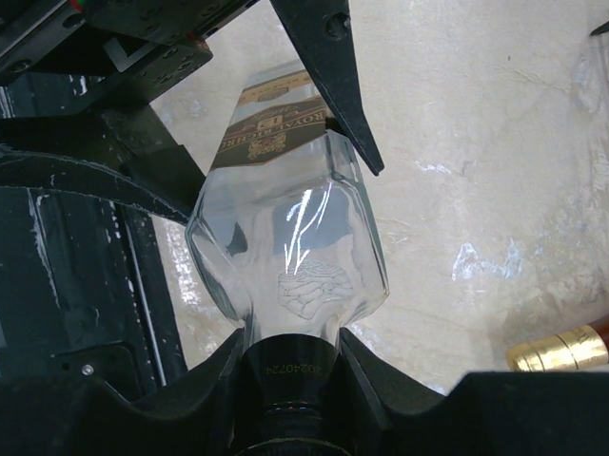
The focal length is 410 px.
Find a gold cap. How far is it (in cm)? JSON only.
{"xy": [568, 351], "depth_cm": 30.3}
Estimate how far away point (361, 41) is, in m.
0.32
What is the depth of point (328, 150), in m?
0.15
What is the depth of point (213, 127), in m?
0.33
